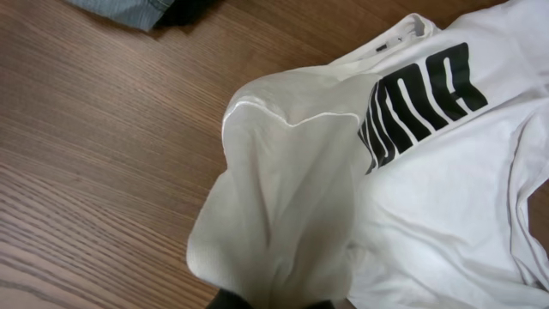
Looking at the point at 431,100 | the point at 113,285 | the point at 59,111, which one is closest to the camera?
the point at 59,111

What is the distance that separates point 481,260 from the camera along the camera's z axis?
32.7 centimetres

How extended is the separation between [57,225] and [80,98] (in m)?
0.13

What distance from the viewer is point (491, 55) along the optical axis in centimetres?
33.5

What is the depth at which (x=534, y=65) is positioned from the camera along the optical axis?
0.34 metres

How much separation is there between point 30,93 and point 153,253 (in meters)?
0.20

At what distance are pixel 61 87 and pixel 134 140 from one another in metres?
0.08

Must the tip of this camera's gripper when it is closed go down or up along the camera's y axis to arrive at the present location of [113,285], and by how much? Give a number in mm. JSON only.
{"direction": "down", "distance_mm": 105}

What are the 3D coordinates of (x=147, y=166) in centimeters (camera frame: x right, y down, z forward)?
(-13.3, 1.1, 29.0)

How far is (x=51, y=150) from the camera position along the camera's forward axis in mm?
274

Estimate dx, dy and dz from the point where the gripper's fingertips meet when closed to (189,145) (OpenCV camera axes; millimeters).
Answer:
(-90, -44, 201)

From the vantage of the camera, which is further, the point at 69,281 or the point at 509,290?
the point at 509,290

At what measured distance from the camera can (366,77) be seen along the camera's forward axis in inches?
12.28

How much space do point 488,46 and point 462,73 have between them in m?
0.05

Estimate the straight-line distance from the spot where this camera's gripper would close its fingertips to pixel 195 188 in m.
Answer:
0.22

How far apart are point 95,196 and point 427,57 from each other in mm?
395

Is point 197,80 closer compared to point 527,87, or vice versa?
point 197,80

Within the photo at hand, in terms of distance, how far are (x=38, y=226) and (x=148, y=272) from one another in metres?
0.12

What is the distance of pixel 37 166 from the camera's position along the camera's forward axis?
27.3 cm

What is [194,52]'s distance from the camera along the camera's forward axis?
290mm

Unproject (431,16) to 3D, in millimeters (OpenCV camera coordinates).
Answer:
(189, -167, 333)

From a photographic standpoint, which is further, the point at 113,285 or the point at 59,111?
the point at 113,285

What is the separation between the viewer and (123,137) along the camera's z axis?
28.4 cm

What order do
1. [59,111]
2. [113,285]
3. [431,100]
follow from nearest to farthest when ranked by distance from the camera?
1. [59,111]
2. [113,285]
3. [431,100]

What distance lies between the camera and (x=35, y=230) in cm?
27.7

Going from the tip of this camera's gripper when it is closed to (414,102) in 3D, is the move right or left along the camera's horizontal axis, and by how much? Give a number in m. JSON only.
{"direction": "right", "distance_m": 0.162}

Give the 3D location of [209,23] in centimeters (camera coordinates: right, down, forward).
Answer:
(-6.9, -13.8, 29.1)
